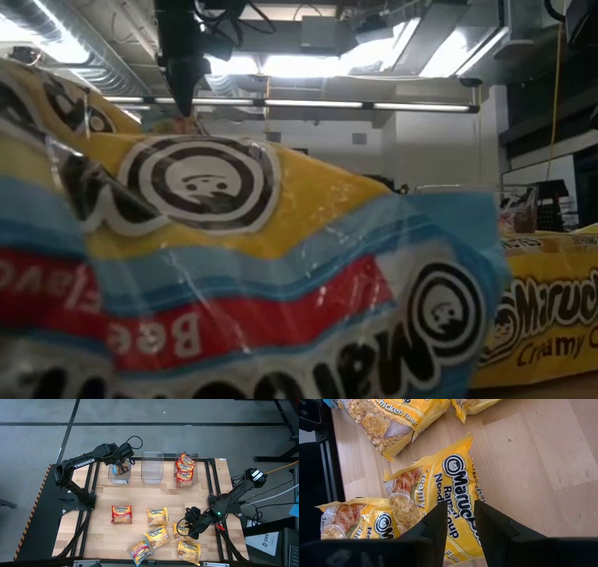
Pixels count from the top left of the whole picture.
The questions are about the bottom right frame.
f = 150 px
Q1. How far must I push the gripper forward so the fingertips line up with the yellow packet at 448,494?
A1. 45 mm

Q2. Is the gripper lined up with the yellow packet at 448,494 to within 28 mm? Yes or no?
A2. yes

